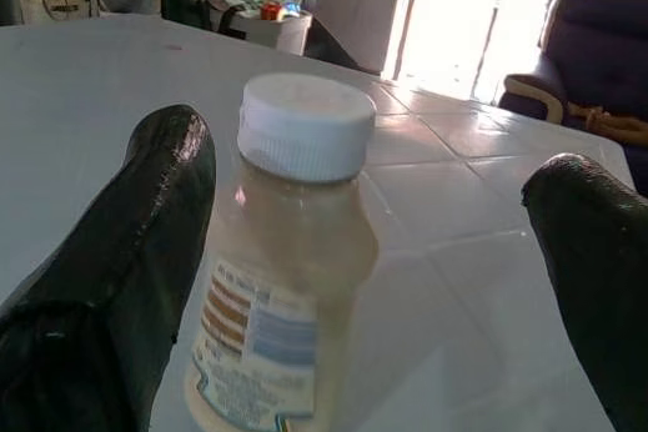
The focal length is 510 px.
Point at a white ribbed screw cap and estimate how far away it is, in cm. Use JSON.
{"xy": [306, 129], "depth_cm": 13.8}
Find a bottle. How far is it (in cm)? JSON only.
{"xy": [289, 260], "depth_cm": 14.9}
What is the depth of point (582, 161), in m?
0.093
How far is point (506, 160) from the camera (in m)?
0.522
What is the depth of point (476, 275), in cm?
32.1
